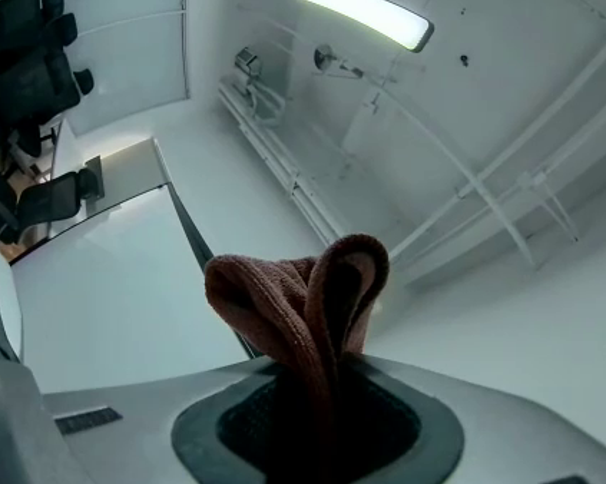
Of pixel (423,96) and pixel (403,161), the one nearer the lens is pixel (423,96).
Pixel (138,173) and pixel (237,131) are 1.49m apart.
Measured from the camera, pixel (138,173) is 2.37m away.
Ranking pixel (366,100) and pixel (229,102) by depth, the farther comes out as pixel (229,102).
The range from the camera to pixel (237,131) is 2.98m.
In camera coordinates, pixel (207,92) has a depth of 2.77m.
